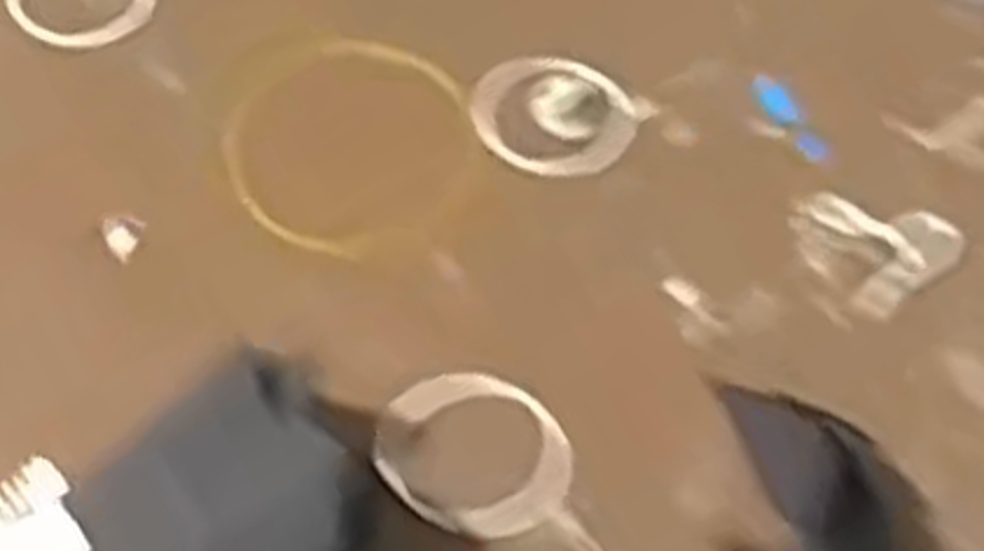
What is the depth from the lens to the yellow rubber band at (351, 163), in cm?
44.5
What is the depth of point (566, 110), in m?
0.45
